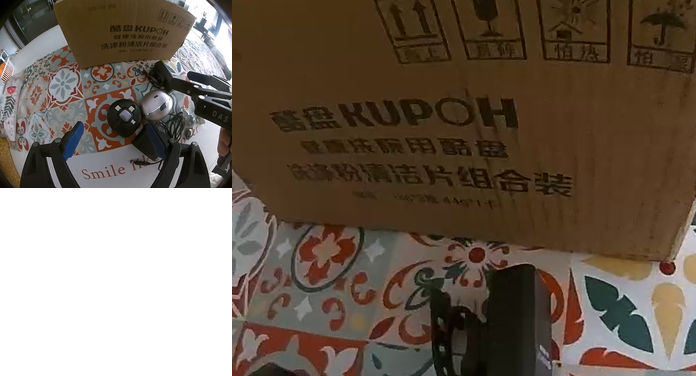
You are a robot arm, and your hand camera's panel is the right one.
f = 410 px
the cardboard box at pixel (475, 93) camera range ... 12.1 centimeters
distance the spot at pixel (648, 160) to the cardboard box at pixel (475, 93) ... 5.6 centimeters
which farther the spot at pixel (523, 122) or the spot at pixel (457, 275) ... the spot at pixel (457, 275)
